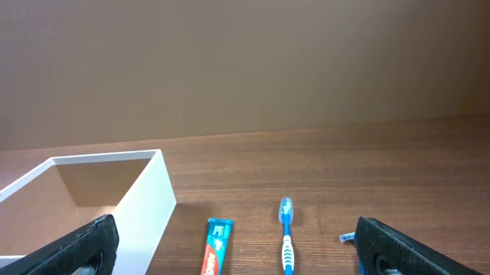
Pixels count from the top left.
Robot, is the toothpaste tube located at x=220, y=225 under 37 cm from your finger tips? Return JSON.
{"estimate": true}
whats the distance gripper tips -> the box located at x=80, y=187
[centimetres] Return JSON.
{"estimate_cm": 40.5}
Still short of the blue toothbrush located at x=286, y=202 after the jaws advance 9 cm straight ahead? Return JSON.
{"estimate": true}
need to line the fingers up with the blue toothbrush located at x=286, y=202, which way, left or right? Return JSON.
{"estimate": "right"}
